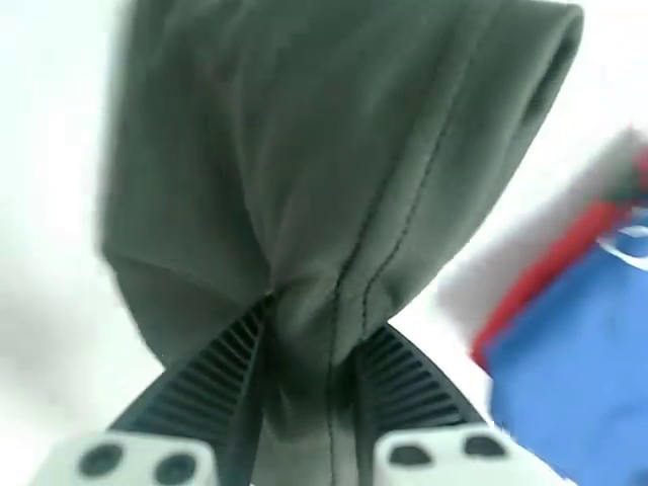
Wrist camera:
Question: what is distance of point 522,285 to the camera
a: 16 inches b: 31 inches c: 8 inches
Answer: c

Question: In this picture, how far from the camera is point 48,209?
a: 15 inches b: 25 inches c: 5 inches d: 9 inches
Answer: d

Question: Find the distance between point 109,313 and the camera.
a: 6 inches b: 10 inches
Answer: b

